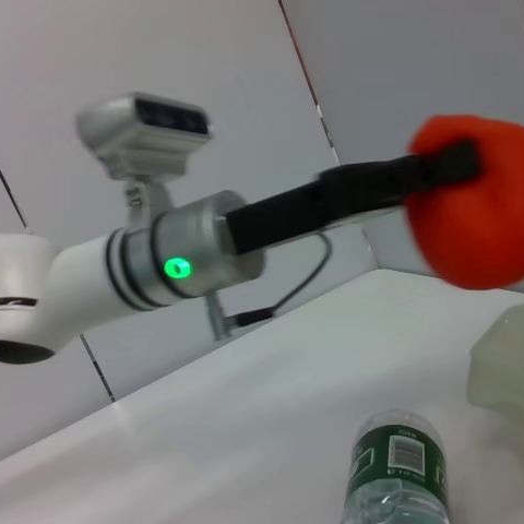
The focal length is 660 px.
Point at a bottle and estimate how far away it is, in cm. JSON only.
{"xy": [400, 475], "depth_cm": 36.8}
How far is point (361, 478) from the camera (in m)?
0.378
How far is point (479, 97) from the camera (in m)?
0.622
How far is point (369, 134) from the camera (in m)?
0.819
